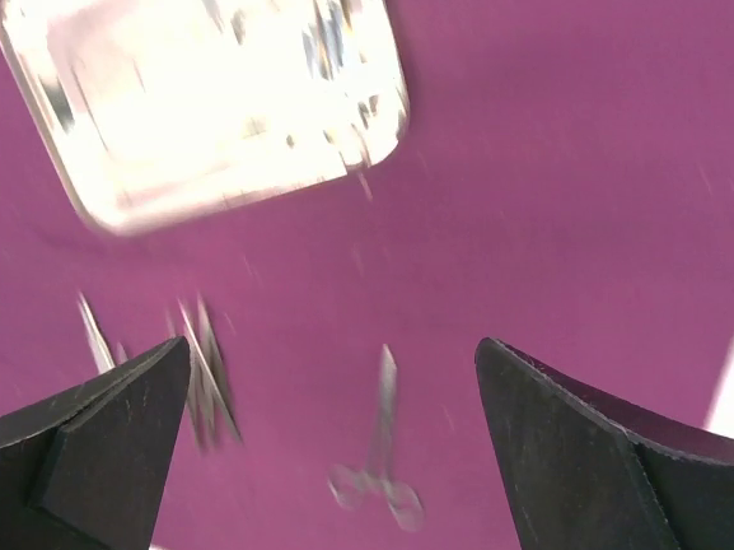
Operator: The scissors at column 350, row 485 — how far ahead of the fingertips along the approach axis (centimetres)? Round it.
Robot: 5 centimetres
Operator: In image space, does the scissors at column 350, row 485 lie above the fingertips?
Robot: no
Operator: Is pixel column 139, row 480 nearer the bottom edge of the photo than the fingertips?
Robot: yes
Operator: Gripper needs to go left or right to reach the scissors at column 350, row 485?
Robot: right
